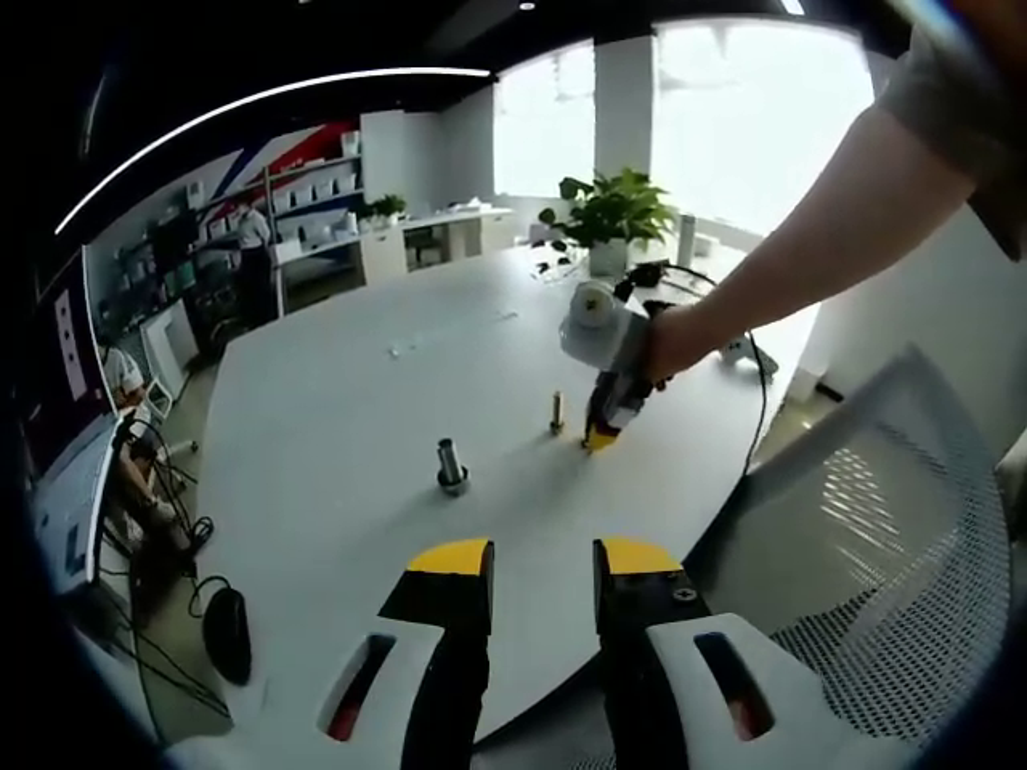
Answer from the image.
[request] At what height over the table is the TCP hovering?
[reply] The tips are 176 mm up.
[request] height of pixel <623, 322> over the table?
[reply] It's 174 mm up.
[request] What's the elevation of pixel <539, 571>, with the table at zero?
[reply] It's 0 mm up.
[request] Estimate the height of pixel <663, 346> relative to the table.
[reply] Its height is 152 mm.
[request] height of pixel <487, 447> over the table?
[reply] Its height is 0 mm.
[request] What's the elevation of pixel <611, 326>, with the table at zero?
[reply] It's 171 mm up.
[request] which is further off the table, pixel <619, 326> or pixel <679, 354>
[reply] Pixel <619, 326> is higher.
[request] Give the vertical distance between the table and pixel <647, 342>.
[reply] It's 150 mm up.
